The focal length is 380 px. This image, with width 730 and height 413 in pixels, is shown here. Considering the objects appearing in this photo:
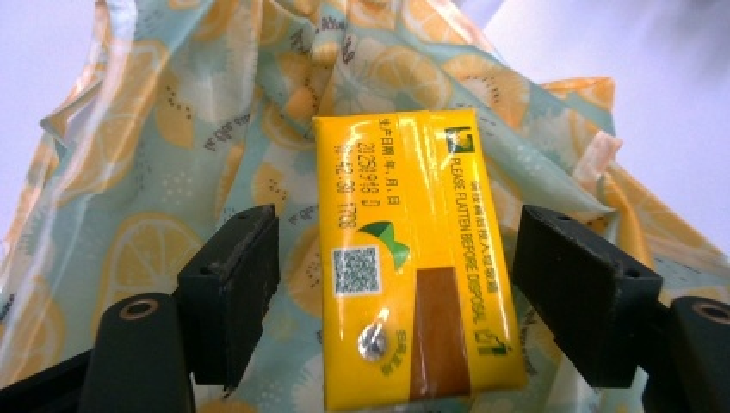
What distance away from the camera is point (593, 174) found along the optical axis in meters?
0.120

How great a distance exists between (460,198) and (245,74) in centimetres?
9.5

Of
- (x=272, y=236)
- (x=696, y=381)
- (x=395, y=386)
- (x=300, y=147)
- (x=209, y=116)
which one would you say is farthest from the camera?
(x=300, y=147)

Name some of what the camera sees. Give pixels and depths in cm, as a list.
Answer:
- yellow drink carton (414, 258): 7.8 cm

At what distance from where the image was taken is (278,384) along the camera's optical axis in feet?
0.548

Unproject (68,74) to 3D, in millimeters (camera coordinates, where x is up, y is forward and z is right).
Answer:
(76, 214, -172)

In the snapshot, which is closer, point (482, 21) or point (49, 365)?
point (49, 365)

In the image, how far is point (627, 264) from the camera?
69mm

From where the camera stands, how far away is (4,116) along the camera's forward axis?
20.3 cm

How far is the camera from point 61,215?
0.091m

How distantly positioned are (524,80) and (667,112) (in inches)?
5.41

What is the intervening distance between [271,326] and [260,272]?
0.100m

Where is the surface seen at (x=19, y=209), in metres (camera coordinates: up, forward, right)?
(-0.001, 0.184, -0.171)

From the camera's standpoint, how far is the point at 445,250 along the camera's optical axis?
0.258 ft

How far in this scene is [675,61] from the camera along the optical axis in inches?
8.87

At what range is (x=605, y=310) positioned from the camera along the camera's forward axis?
0.068m

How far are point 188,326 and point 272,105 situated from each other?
0.155 m

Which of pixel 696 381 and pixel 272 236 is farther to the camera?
pixel 272 236
